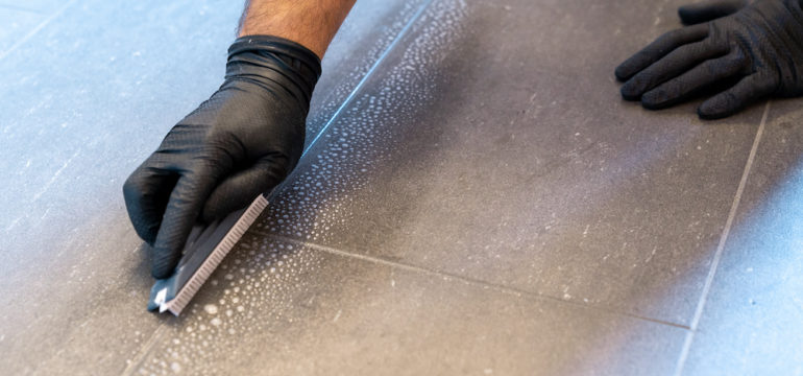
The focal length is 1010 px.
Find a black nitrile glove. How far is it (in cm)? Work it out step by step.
Position in the image: (225, 146)
Endpoints: (146, 240), (307, 50)
Apparent span = √((307 − 146)² + (240 − 50)²) = 249 px
Physical span ≈ 17.0 cm
Distance from the camera = focal length × physical span ÷ apparent span = 1010 × 17.0 ÷ 249 = 69.0 cm
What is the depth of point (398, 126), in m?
0.81
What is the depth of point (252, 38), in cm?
74.3
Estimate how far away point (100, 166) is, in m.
0.78
